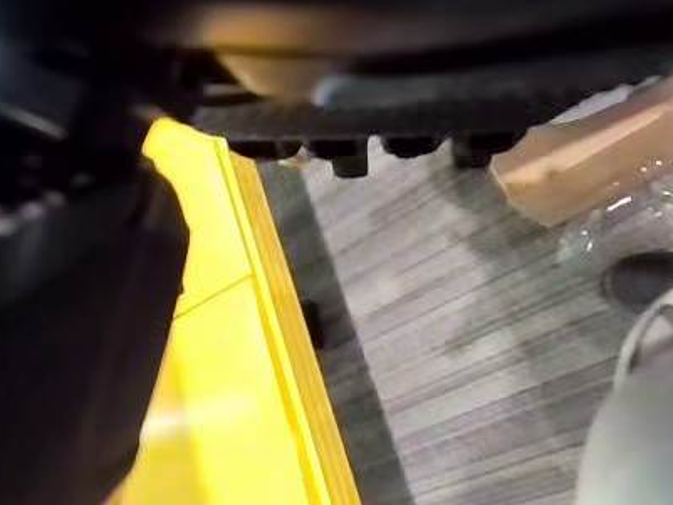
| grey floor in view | yes |
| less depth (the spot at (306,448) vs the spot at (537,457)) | the spot at (306,448) |
